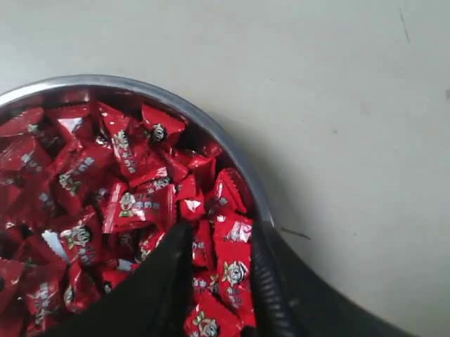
jaws-to-red candy at (209, 319) translation (metres; positive means right and down and forward) ... (-0.01, 0.09, 0.05)
